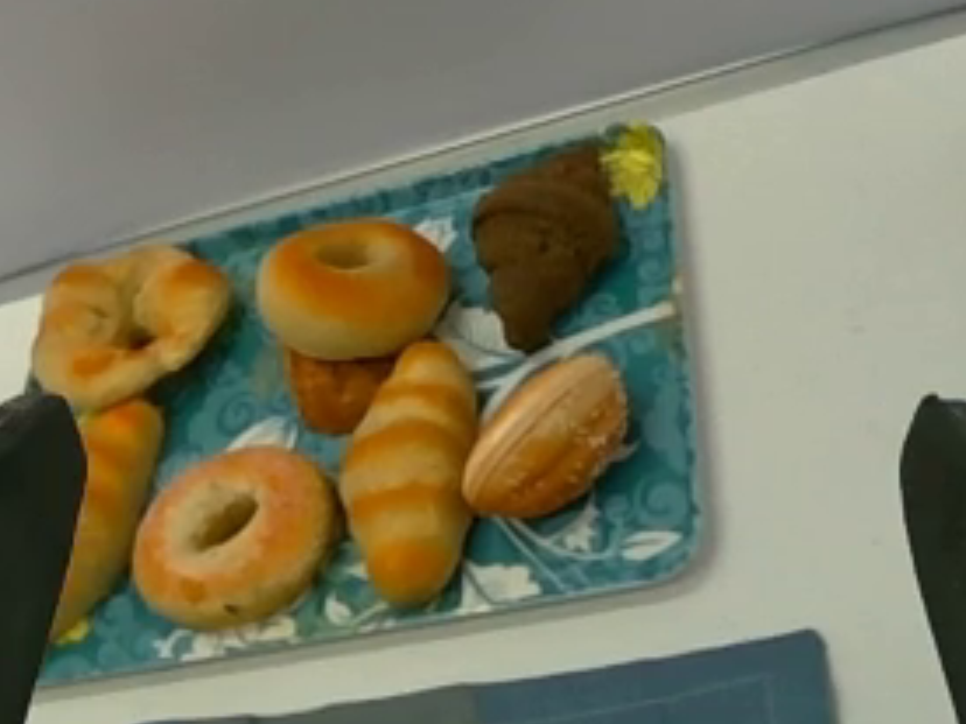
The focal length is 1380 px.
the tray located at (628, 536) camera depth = 57.4 cm
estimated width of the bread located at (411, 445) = 5.4 cm
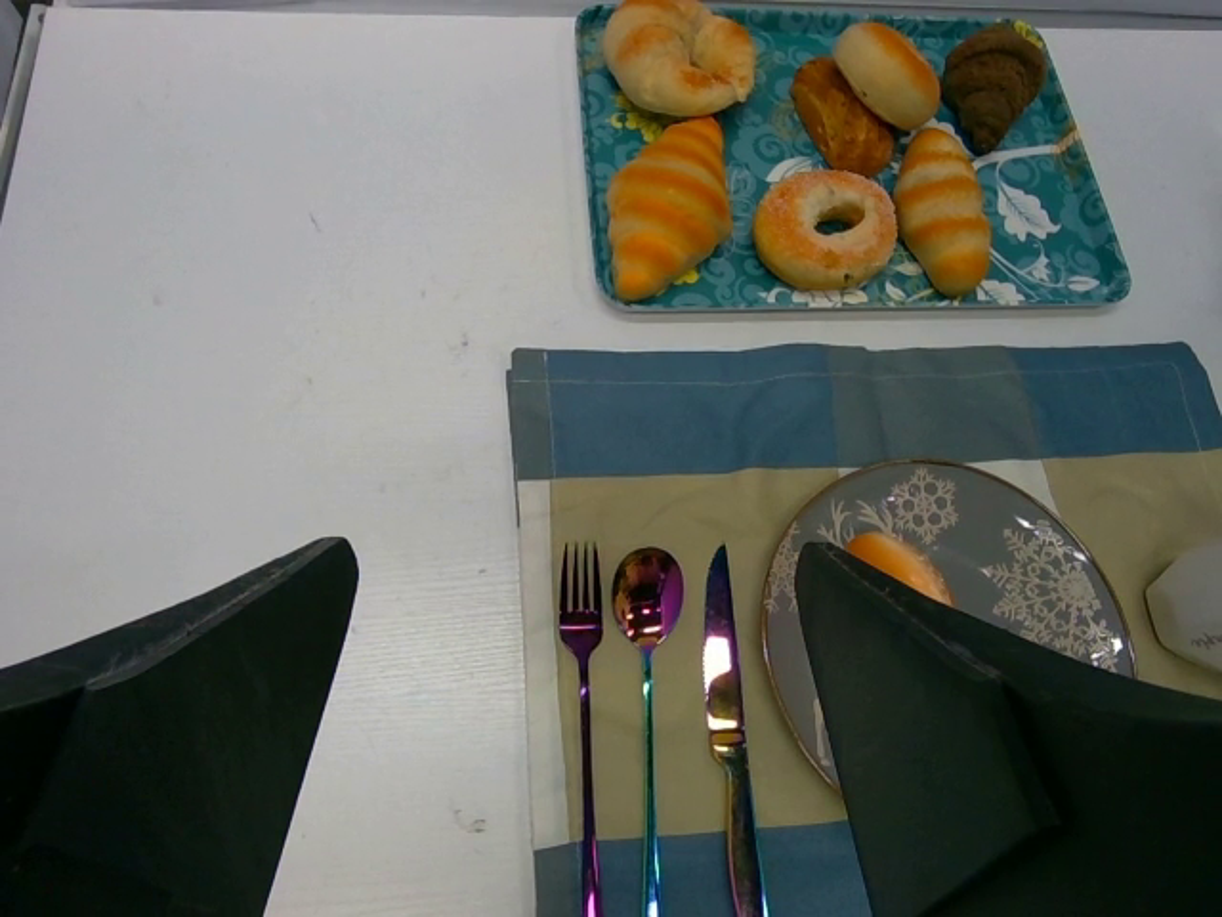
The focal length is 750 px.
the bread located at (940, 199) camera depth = 48.9 cm
